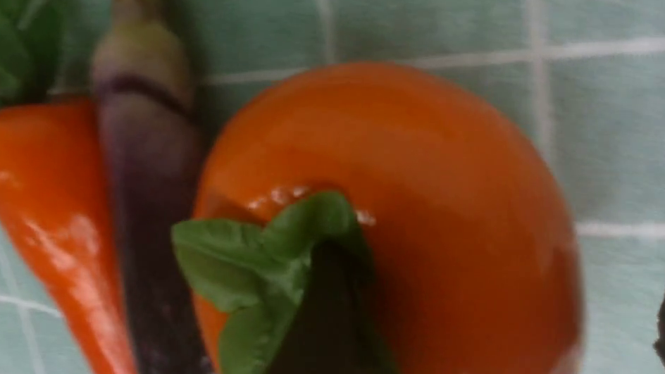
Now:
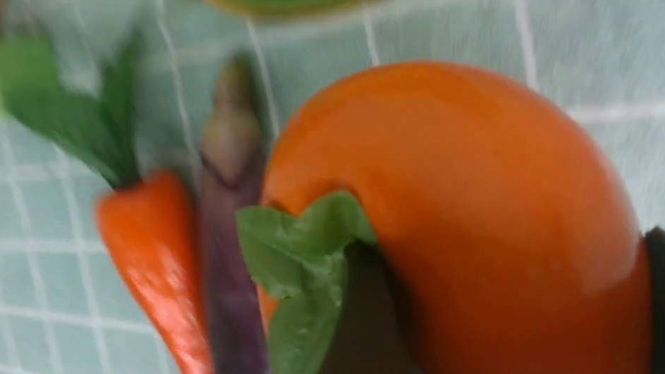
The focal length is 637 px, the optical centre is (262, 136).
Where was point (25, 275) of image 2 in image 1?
out of view
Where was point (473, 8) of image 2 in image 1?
out of view
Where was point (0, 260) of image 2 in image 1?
out of view
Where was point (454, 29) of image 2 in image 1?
out of view
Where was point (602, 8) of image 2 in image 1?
out of view
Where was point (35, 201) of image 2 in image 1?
out of view
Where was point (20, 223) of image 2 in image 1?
out of view
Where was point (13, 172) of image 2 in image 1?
out of view
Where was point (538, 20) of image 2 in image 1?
out of view
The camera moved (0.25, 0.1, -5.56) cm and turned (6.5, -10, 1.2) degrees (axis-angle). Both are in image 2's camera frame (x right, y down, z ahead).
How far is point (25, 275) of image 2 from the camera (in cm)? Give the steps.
Match in image 1: out of view, so can't triangulate
Depth by eye ≈ 37.6 cm
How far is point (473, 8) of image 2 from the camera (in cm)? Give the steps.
Match in image 1: out of view, so can't triangulate
Depth by eye ≈ 18.9 cm
